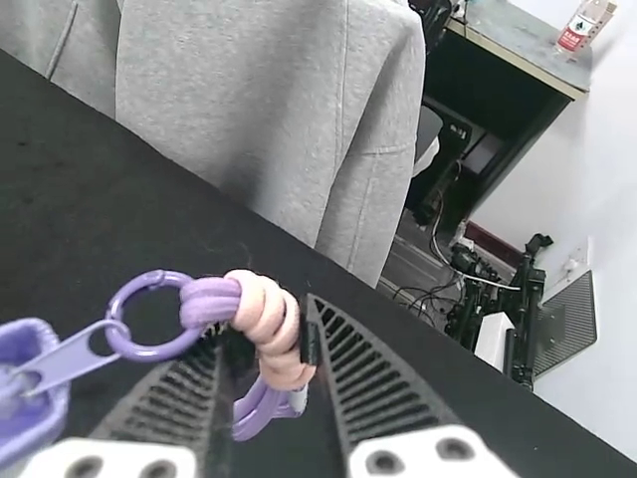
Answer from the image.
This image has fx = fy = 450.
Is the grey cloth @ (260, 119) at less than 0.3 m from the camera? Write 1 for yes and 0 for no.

0

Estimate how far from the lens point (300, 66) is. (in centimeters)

41.7 cm

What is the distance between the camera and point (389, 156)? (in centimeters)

44.8 cm

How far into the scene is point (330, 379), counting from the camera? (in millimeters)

99 mm

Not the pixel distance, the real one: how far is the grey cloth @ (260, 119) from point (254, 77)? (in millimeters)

41 mm

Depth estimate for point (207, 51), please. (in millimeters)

429 mm

